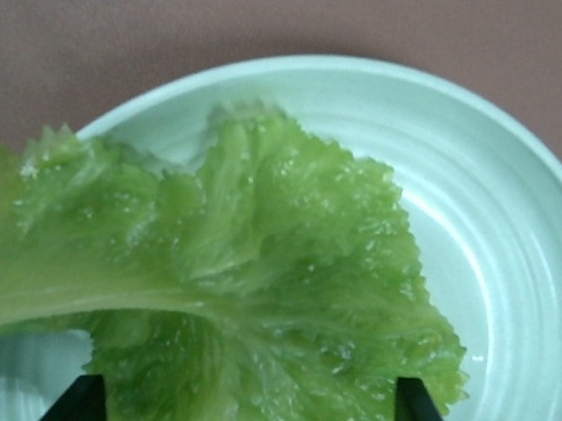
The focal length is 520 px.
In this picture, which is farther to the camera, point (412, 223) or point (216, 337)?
point (412, 223)

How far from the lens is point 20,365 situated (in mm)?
139

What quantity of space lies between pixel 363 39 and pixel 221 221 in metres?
0.070

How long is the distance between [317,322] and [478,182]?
64 mm

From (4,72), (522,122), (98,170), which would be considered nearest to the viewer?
(98,170)

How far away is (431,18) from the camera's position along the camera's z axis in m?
0.155

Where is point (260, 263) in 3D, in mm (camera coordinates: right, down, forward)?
(-5, 14, 132)

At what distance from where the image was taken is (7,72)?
13.8 cm

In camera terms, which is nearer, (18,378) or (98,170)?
(98,170)

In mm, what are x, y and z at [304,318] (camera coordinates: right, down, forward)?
(6, 28, 136)

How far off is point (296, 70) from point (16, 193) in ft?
0.223

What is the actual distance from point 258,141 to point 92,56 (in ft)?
0.170

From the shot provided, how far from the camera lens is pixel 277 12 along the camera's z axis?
0.147 meters

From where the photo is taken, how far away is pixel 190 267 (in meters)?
0.125

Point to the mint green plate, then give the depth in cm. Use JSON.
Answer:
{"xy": [546, 222], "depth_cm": 15.5}

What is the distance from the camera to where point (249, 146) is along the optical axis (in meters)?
0.133

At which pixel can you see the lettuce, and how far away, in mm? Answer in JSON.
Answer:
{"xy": [253, 289], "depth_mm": 131}

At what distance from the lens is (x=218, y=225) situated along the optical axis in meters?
0.128

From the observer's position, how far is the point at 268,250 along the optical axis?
0.437 ft
